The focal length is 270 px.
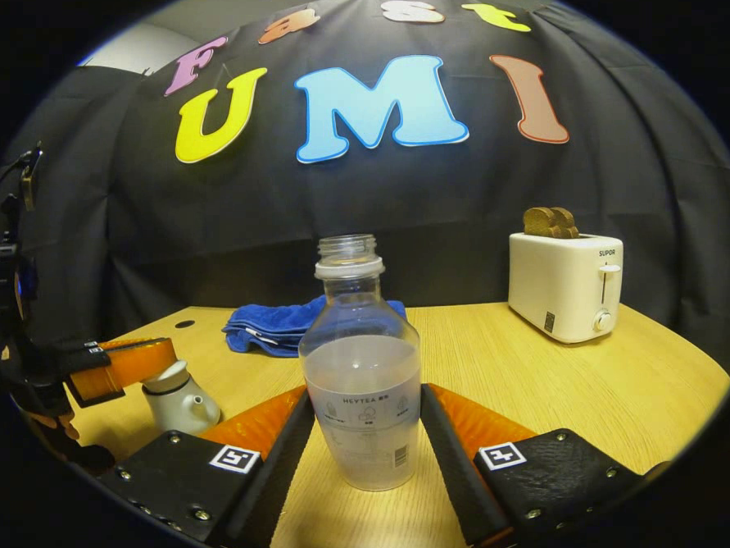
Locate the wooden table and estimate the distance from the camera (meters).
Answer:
(536, 385), 0.202 meters

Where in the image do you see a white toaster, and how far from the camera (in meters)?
(565, 286), 0.249 meters

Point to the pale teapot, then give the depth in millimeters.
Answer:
(183,407), 154 millimeters

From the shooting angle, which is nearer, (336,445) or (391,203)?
(336,445)

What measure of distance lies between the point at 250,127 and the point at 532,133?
24.15 inches

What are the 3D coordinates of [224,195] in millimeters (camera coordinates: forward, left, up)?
(521, 323, 206)

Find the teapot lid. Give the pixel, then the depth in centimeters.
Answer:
(166, 378), 15.1 centimeters

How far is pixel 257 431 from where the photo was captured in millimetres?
84

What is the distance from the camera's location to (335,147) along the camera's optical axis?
45.0 cm

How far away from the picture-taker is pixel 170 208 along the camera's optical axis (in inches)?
21.29

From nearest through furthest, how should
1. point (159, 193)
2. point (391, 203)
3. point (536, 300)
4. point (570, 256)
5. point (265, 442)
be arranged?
point (265, 442) → point (570, 256) → point (536, 300) → point (391, 203) → point (159, 193)

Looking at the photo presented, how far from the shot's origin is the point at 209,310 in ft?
2.030

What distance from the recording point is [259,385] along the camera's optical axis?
0.269 metres

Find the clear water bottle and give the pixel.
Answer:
[360, 385]

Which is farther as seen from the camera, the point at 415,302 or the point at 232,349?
the point at 415,302

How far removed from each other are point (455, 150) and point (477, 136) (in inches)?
2.40

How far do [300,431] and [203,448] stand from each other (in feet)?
0.168

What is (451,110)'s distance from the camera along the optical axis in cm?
39.8

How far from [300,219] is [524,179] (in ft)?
1.471

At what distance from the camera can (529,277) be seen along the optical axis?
340mm

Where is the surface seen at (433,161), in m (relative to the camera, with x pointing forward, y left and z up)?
(0.426, -0.124, 0.232)

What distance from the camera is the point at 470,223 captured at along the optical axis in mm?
439
